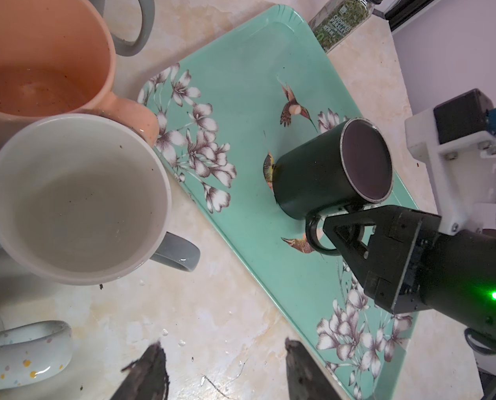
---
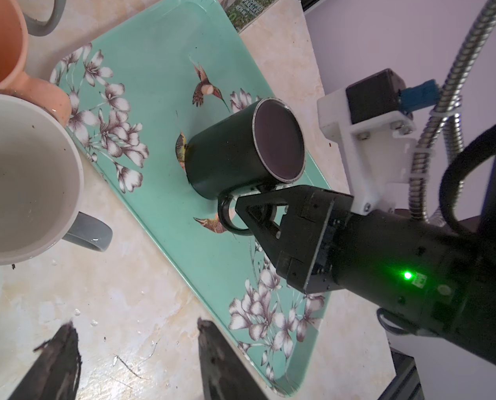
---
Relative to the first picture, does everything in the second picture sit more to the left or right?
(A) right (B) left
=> B
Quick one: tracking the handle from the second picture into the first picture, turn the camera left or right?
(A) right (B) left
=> A
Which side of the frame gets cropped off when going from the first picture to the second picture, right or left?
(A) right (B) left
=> B
